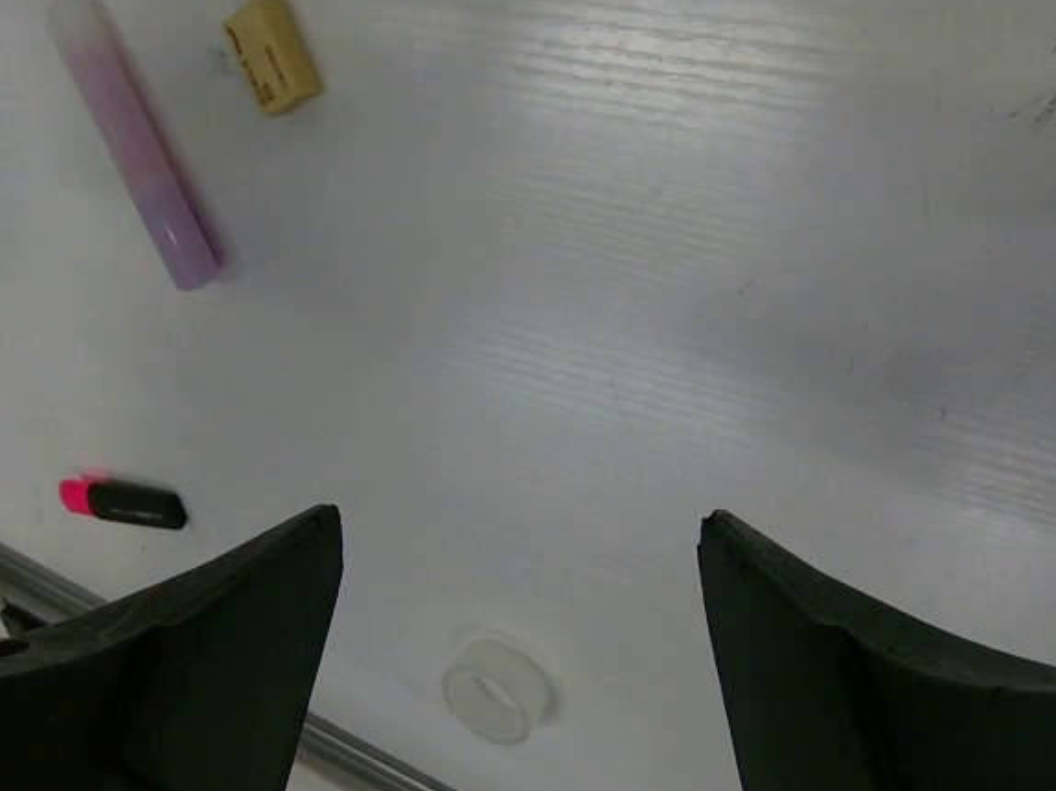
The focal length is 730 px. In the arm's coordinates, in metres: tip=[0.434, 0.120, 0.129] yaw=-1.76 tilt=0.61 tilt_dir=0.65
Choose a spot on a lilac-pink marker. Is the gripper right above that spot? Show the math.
Lilac-pink marker: pixel (78, 22)
Going straight down, the gripper lands at: (687, 350)
Gap right in the picture ~ -0.261 m
Gap up in the picture ~ 0.100 m
Picture right, in the arm's axes = (cos(yaw), sin(yaw)) = (cos(-1.76), sin(-1.76)) = (-0.188, -0.982)
Picture up, in the arm's axes = (-sin(yaw), cos(yaw)) = (0.982, -0.188)
Move = gap right * picture right + gap up * picture up = -0.261 * (-0.188, -0.982) + 0.100 * (0.982, -0.188) = (0.147, 0.238) m
Goal = tip + move = (0.434, 0.120) + (0.147, 0.238) = (0.581, 0.358) m
Distance to move = sqrt(0.147**2 + 0.238**2) = 0.280 m
Lined up (within 0.02 m)? 0.280 >= 0.02, so no
